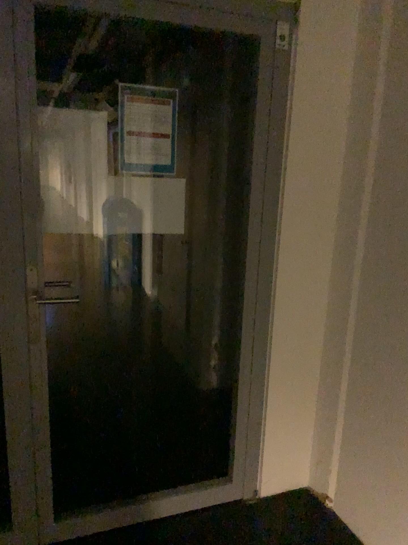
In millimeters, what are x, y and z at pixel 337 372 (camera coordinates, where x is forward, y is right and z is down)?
(1961, 582, 458)

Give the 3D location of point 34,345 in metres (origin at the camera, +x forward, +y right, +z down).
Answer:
(1.61, -0.60, 0.28)

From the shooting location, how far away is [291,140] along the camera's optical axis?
1771 millimetres

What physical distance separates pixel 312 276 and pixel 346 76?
81cm

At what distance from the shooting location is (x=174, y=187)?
5.59 feet

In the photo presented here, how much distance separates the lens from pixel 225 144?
2.78 metres

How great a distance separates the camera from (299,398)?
6.80 feet

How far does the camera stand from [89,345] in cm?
380

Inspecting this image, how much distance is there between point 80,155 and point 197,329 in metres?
1.87

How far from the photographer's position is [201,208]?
114 inches

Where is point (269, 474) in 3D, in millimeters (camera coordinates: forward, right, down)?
(2129, 313, 976)

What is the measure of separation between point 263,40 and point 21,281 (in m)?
1.25

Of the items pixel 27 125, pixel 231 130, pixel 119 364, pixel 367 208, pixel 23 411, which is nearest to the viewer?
pixel 27 125

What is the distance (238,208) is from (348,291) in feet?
3.69

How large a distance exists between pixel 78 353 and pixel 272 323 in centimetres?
221

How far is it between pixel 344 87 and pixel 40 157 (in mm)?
1185

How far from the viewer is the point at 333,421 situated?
2.01 metres

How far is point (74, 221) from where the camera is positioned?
162cm

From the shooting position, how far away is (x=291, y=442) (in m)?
2.12

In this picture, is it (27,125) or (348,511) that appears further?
(348,511)

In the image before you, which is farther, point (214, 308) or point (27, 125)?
point (214, 308)

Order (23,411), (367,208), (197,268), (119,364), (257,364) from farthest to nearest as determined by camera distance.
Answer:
(119,364) > (197,268) > (257,364) > (367,208) > (23,411)

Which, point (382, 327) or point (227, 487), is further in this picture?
point (227, 487)
